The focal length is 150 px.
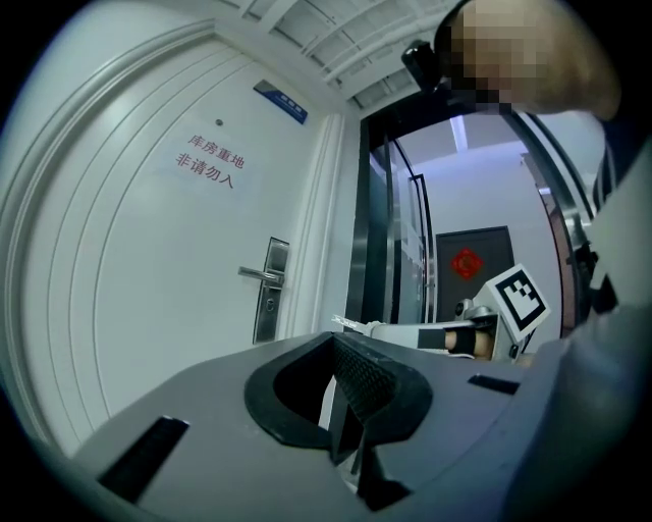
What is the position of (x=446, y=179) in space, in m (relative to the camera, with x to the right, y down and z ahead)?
(3.281, -2.214, 3.353)

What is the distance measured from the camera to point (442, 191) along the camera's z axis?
11.161ft

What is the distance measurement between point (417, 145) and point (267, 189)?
5107 millimetres

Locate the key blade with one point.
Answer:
[344, 322]

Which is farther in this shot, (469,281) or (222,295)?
(469,281)

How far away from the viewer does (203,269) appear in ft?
1.069

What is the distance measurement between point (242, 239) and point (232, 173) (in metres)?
0.204

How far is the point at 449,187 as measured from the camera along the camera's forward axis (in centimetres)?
330.0

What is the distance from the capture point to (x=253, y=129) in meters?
0.419

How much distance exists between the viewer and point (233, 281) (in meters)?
0.382

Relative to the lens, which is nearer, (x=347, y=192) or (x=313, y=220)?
(x=313, y=220)

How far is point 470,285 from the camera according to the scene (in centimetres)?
275.6

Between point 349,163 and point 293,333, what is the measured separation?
0.925 m

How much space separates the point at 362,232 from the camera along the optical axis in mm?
757

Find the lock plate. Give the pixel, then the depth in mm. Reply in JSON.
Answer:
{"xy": [271, 290], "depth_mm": 455}

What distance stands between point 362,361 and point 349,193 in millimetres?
832

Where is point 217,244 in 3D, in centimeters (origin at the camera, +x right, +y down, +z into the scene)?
(-29.3, -4.1, 35.5)

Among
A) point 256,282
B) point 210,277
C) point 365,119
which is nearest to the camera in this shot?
point 210,277

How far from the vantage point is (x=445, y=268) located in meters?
3.196
